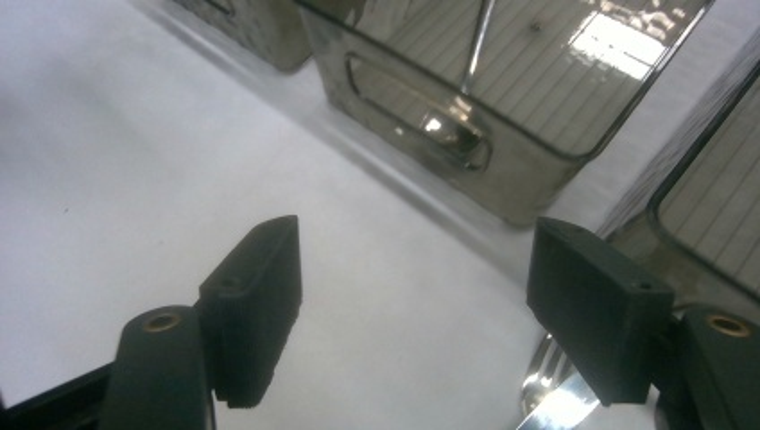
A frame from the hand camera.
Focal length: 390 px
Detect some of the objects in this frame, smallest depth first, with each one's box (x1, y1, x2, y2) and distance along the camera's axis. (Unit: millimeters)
1. silver metal fork: [522, 333, 577, 416], 181 mm
2. transparent gray plastic tray: [600, 38, 760, 322], 200 mm
3. transparent gray plastic tray: [298, 0, 710, 226], 239 mm

